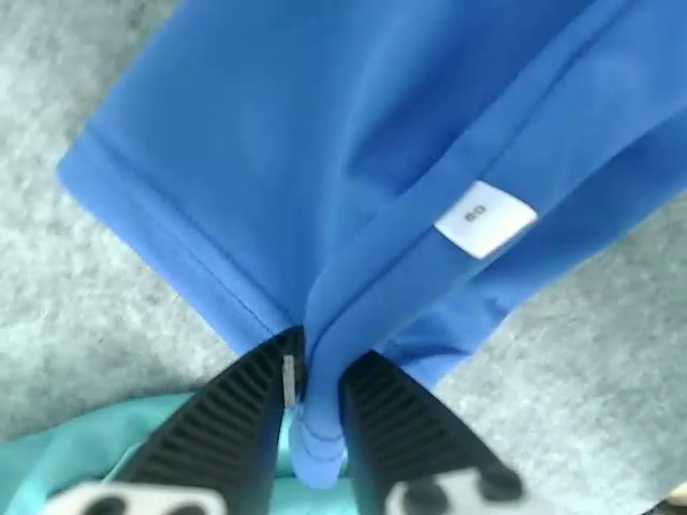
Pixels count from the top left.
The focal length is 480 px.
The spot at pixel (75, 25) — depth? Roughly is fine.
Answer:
About 14cm
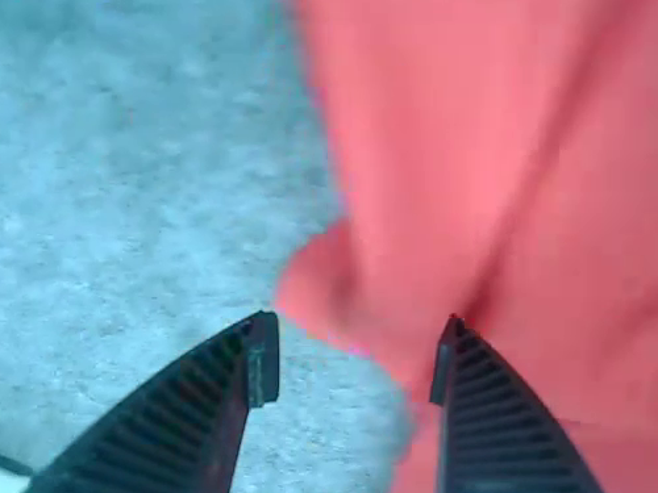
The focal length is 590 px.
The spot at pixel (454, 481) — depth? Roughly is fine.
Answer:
About 9cm
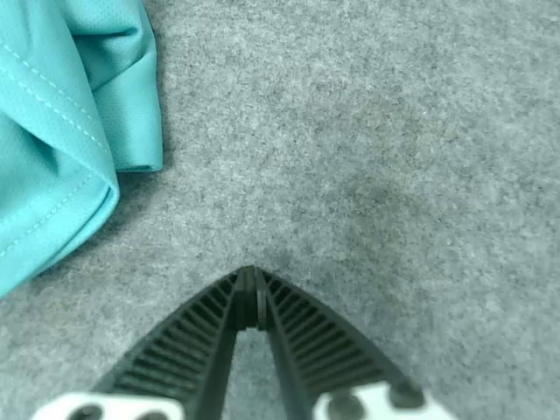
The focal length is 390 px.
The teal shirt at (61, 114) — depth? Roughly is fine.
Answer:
About 12cm
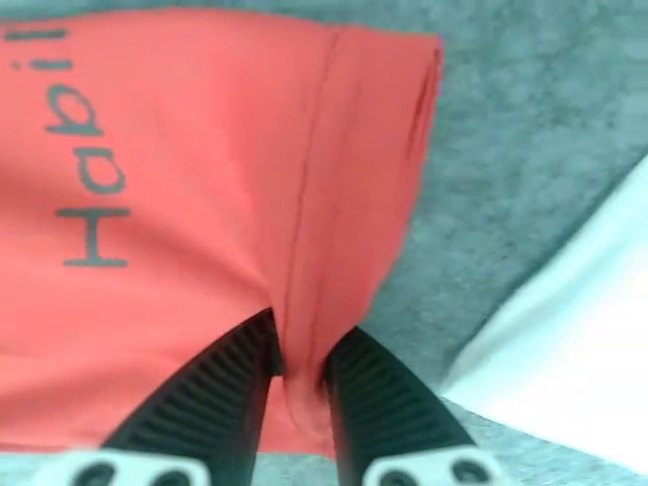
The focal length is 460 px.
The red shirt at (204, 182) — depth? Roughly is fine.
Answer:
About 12cm
